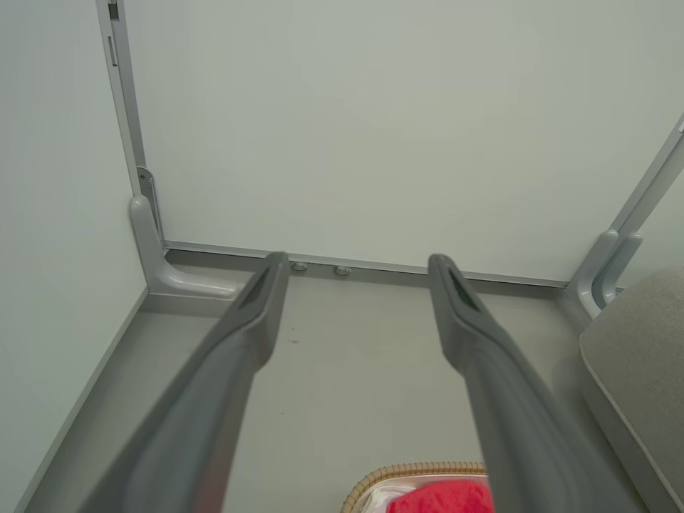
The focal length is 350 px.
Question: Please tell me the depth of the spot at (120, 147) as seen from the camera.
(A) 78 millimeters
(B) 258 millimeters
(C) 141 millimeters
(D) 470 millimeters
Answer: (D) 470 millimeters

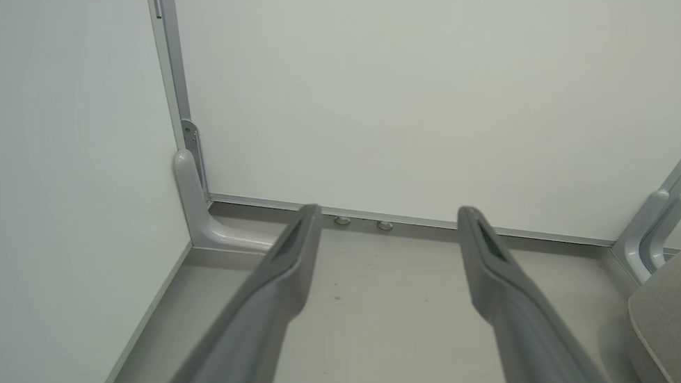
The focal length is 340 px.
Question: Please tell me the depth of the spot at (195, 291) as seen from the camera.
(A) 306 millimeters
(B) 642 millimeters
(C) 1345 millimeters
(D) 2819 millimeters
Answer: (B) 642 millimeters

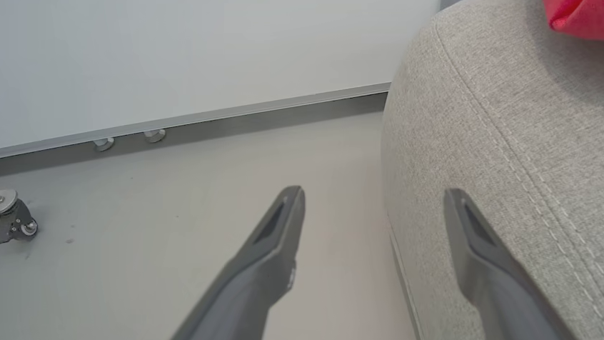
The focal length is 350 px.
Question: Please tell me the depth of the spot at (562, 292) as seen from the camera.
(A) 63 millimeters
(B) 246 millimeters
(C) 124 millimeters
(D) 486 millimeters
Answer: (C) 124 millimeters

